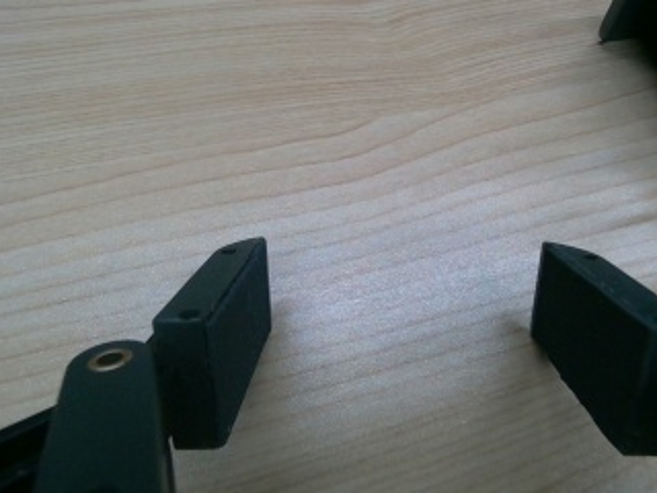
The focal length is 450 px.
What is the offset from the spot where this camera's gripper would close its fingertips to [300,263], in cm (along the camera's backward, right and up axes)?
(-0.8, -2.5, 0.3)

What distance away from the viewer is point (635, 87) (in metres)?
0.147

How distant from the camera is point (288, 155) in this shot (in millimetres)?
138

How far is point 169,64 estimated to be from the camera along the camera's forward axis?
159mm

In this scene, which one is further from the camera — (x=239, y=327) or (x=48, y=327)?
(x=48, y=327)

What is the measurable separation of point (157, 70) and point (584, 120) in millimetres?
145

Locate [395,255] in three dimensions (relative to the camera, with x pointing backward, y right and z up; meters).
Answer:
(-0.120, 0.018, -0.003)

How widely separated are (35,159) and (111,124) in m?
0.024

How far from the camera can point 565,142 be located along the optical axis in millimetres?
136

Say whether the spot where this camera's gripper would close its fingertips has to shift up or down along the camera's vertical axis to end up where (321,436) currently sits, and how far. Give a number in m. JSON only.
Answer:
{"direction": "down", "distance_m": 0.035}

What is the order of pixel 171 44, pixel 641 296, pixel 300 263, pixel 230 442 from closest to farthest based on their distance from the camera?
pixel 641 296
pixel 230 442
pixel 300 263
pixel 171 44

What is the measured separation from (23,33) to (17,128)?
0.048 metres

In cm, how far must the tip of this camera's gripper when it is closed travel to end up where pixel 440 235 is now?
2.0

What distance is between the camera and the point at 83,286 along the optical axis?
12.0 centimetres

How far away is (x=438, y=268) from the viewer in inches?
4.64

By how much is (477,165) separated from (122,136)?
0.111 meters

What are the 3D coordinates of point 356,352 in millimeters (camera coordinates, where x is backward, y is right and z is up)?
(-108, 7, -26)

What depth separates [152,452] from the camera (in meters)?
0.050

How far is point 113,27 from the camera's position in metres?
0.170

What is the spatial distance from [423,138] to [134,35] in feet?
0.372

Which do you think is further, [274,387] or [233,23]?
[233,23]

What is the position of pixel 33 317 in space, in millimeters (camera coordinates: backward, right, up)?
(-116, -73, -18)

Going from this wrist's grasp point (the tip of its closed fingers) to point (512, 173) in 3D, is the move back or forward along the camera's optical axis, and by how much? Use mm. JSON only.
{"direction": "forward", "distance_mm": 19}

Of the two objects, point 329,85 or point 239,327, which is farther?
point 329,85

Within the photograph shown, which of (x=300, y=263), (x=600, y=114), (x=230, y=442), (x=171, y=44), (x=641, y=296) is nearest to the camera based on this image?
(x=641, y=296)

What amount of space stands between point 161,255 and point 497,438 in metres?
0.096

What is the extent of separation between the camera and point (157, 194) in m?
0.133
